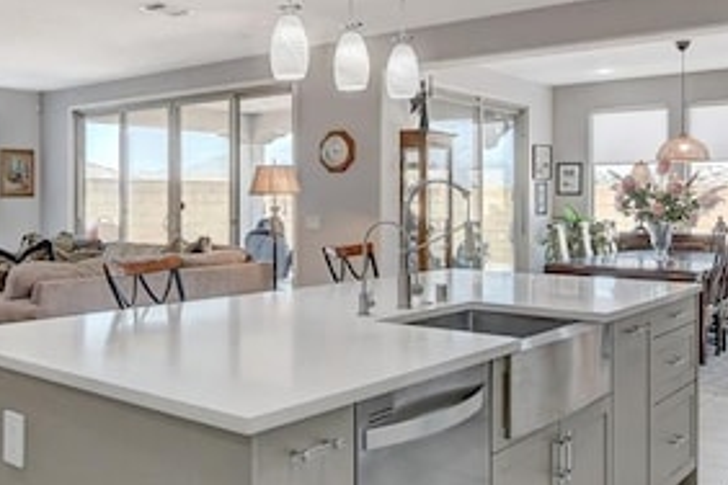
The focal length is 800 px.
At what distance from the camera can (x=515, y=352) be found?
7.42ft

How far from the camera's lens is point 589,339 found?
2.76 metres

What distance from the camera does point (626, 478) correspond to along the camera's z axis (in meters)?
3.17

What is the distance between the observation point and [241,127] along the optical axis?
8204 mm

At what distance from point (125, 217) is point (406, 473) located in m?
7.96

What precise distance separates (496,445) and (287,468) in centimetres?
87

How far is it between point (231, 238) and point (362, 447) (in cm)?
676

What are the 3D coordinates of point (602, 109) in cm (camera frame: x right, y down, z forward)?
(283, -167, 1062)

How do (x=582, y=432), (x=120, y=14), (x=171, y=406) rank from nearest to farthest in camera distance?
(x=171, y=406) < (x=582, y=432) < (x=120, y=14)

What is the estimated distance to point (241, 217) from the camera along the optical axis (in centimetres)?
831

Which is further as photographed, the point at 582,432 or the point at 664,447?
the point at 664,447

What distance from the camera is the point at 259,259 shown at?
308 inches

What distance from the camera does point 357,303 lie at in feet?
10.1

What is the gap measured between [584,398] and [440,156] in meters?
5.27

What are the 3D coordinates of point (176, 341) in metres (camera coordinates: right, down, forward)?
(-0.51, 0.27, 2.13)

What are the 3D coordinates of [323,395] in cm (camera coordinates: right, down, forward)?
(-9, 30, 160)

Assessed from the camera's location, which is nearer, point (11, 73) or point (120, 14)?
point (120, 14)

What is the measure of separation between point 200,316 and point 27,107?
8.30m

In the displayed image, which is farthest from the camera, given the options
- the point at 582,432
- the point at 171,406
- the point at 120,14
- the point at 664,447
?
the point at 120,14

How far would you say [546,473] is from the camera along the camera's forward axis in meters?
2.57

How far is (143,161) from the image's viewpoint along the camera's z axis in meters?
9.07

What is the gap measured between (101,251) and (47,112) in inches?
122
